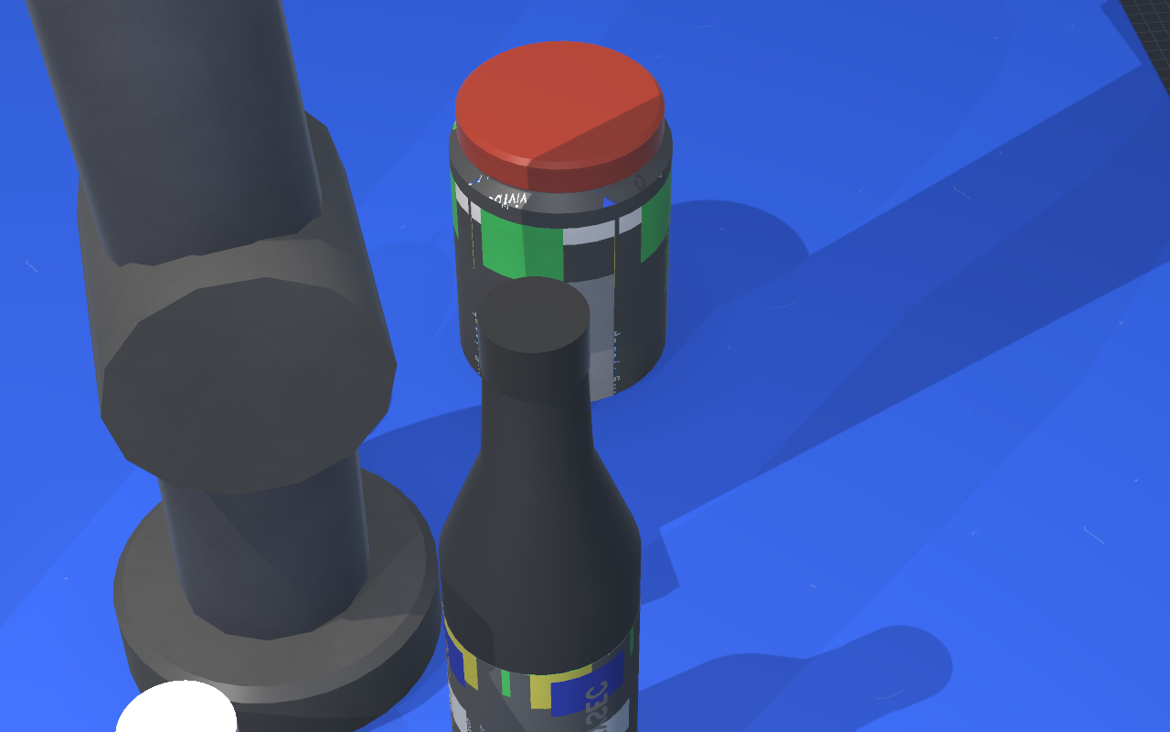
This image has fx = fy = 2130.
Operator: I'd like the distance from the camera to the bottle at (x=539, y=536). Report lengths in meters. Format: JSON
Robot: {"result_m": 0.594}
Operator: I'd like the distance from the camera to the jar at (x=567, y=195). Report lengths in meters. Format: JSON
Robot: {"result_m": 0.787}
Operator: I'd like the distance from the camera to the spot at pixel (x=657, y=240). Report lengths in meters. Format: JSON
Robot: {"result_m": 0.825}
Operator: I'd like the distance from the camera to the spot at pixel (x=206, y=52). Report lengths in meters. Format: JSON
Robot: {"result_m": 0.566}
